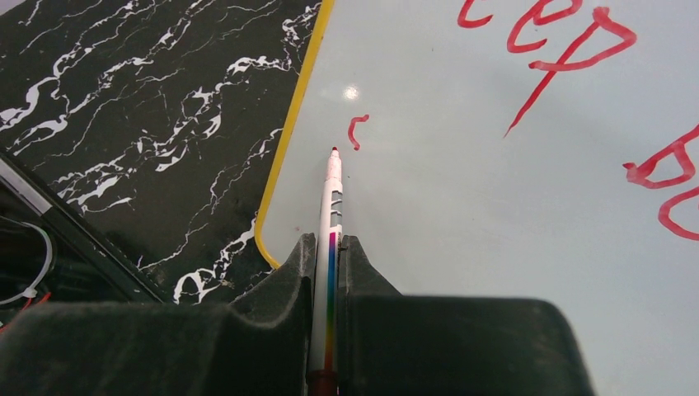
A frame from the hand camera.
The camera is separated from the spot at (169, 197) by 0.32 meters.
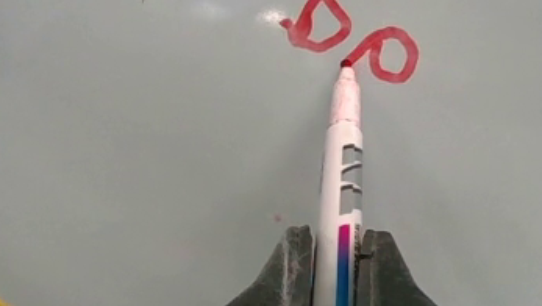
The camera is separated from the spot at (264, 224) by 0.23 meters.
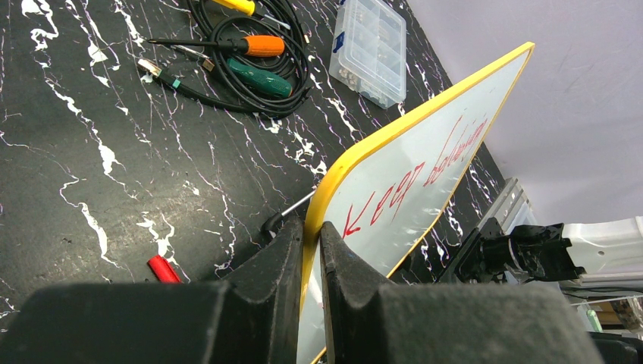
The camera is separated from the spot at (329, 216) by 0.14 meters.
